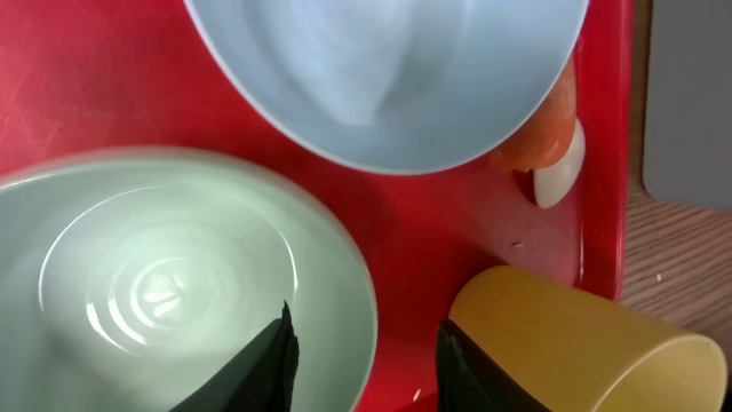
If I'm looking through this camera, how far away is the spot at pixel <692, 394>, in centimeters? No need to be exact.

14

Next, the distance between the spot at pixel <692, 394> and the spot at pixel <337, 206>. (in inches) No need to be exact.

6

